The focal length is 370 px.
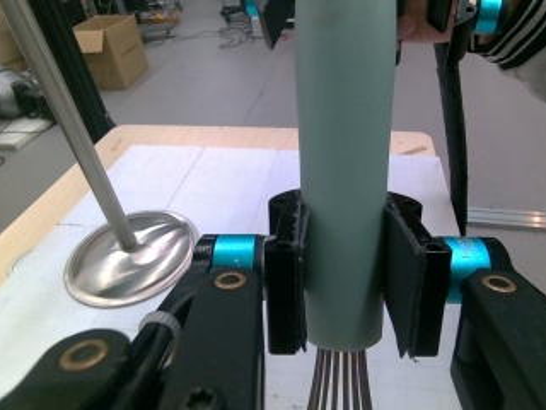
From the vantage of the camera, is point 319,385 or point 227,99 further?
point 227,99

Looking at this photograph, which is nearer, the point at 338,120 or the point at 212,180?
the point at 338,120

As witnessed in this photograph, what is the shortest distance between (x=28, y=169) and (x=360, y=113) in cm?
212.0

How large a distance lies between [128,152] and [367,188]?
1.982ft

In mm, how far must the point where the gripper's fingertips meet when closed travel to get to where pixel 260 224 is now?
355

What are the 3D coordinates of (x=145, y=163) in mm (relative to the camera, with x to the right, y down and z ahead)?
(-197, -65, 598)

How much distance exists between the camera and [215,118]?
196.3cm

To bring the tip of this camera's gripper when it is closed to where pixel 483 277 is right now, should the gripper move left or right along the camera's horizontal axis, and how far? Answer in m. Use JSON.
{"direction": "right", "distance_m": 0.020}

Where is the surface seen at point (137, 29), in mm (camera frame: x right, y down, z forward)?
(-888, -1157, 2523)

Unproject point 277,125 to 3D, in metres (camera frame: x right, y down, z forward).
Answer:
(0.026, -0.394, 1.849)

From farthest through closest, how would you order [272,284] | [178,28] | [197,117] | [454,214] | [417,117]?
[178,28]
[197,117]
[417,117]
[454,214]
[272,284]

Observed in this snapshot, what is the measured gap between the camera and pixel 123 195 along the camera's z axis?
1.768 feet

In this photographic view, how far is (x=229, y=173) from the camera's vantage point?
55.8 centimetres

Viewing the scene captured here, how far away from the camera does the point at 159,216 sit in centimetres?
48.7

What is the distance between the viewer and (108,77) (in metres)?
2.381

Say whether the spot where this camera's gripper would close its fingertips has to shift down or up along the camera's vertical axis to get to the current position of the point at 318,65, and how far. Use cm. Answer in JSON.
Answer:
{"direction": "up", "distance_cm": 3.7}

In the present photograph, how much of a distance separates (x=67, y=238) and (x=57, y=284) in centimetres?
7.4

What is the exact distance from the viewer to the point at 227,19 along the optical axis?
3.458 metres

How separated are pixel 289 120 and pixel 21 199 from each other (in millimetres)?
1240

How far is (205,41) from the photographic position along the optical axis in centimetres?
301.3

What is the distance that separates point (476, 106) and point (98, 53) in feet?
7.157

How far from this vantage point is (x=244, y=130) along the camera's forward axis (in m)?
0.680

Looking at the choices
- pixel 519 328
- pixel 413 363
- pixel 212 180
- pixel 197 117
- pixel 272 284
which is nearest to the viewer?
pixel 519 328

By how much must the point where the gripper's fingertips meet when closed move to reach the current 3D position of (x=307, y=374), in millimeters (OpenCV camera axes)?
(11, 139, 204)

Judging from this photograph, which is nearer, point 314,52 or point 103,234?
point 314,52

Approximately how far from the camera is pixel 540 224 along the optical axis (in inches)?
46.37

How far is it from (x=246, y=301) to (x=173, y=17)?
12.769ft
